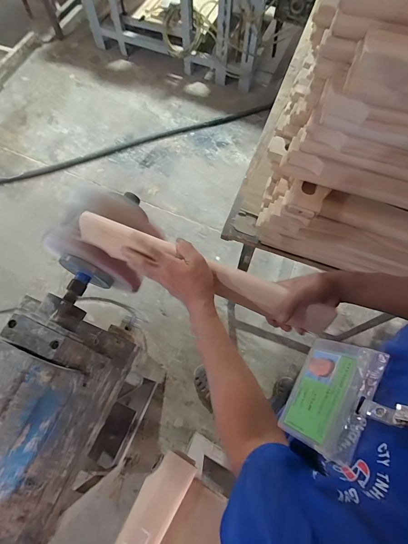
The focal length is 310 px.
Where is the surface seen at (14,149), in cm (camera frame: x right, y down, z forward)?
(-118.4, -76.6, 193.4)

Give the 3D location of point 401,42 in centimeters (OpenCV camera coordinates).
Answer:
(25.6, -29.7, 40.0)

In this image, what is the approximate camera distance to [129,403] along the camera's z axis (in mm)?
1310

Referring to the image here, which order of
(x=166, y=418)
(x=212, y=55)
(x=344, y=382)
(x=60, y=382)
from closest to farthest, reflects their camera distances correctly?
(x=344, y=382) < (x=60, y=382) < (x=166, y=418) < (x=212, y=55)

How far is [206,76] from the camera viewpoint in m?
2.163

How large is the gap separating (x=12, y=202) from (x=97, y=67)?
1.249 m

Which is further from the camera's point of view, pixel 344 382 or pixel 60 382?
pixel 60 382

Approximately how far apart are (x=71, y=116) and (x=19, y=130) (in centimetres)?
33.9

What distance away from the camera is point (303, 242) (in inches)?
28.81

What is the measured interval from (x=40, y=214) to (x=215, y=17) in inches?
64.45

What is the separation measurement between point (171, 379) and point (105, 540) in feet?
2.034

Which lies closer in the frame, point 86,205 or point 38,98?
point 86,205

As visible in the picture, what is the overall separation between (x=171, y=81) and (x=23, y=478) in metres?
2.388

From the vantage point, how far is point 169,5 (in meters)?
1.976

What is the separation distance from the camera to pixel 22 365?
53.5 cm

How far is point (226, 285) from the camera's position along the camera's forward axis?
21.58 inches

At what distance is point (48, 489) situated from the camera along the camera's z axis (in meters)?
0.608

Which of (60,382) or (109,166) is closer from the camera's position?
(60,382)

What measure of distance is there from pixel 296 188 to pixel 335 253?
216 mm

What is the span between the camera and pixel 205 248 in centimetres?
171.6

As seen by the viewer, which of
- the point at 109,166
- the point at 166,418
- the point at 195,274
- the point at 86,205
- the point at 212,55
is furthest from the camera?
the point at 212,55

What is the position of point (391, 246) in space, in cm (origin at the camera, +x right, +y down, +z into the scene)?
(39.3, -5.3, 64.9)

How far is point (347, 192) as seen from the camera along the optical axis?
0.600m
